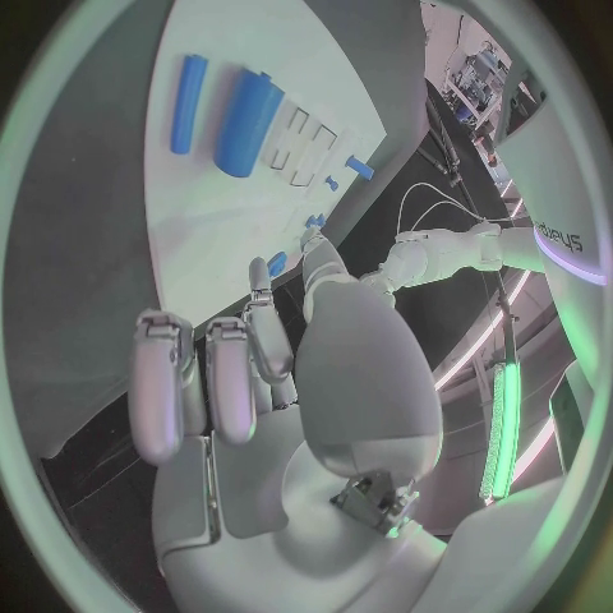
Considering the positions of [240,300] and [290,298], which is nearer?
[240,300]

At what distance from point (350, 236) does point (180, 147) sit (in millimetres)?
839

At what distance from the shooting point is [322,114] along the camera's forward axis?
0.145 meters

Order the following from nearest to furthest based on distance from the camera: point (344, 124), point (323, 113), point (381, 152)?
point (323, 113) → point (344, 124) → point (381, 152)

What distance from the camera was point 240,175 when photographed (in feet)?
0.362

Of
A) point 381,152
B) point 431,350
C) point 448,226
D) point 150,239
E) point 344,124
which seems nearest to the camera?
point 150,239

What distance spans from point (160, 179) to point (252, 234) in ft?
0.510

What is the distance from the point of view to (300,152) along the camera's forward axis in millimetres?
156

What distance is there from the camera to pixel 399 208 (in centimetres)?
65.1

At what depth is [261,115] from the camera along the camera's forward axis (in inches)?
3.21

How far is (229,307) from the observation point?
378mm

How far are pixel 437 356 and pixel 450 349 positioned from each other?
4.21 inches

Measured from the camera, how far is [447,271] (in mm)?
356

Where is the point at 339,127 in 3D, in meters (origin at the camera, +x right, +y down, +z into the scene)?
(0.050, -0.187, 0.176)

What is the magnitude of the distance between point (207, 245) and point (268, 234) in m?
0.113

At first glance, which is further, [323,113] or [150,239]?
[323,113]

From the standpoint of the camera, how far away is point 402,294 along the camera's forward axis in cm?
95.2

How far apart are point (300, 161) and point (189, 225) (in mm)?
128

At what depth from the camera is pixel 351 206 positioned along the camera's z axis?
19.75 inches

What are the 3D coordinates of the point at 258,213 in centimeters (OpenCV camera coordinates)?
(-5.6, -9.8, 21.3)

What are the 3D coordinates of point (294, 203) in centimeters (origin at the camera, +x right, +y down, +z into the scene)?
(-1.0, -12.9, 25.4)

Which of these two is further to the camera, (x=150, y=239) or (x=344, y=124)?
(x=344, y=124)

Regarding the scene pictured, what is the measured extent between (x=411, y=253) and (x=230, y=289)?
0.413 metres
